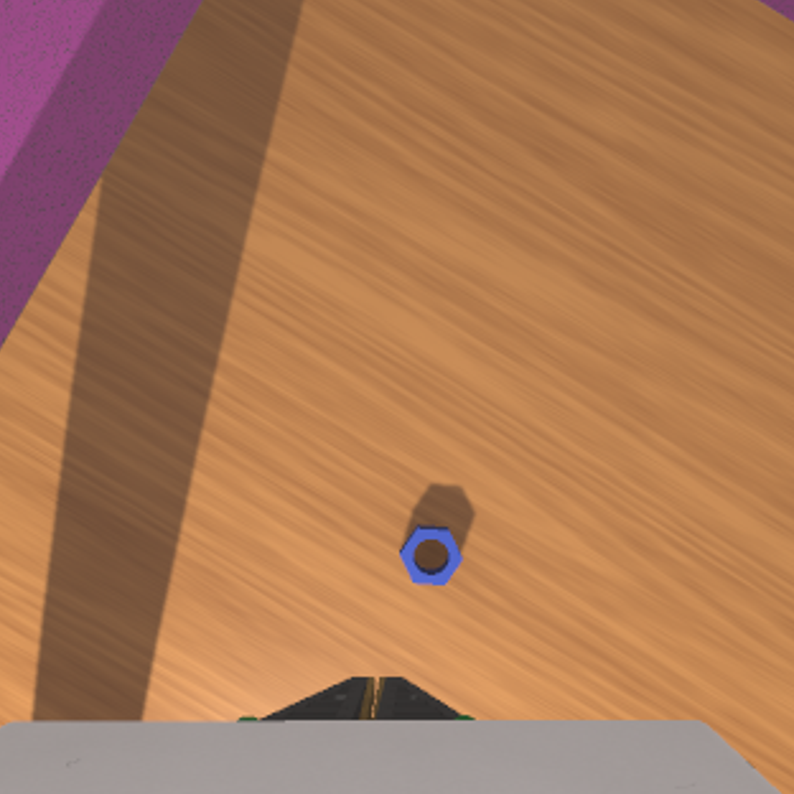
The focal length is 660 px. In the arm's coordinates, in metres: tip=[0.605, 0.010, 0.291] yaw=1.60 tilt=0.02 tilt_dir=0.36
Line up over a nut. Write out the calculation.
Nut: pixel (444, 568)
Spot straight below the gripper: (399, 535)
Error right in the picture ≈ 0.026 m
Error up in the picture ≈ -0.019 m
Picture right, in the arm's axes = (cos(yaw), sin(yaw)) = (cos(1.60), sin(1.60)) = (-0.029, 1.000)
Picture up, in the arm's axes = (-sin(yaw), cos(yaw)) = (-1.000, -0.029)
Move = error right × picture right + error up × picture up = 0.026 × (-0.029, 1.000) + (-0.019) × (-1.000, -0.029) = (0.018, 0.027) m
Goal = tip + move = (0.605, 0.010) + (0.018, 0.027) = (0.623, 0.037) m
Length of the move = √(0.018² + 0.027²) = 0.032 m
Lined up to begin with (within 0.02 m)? 0.032 ≥ 0.02, so no
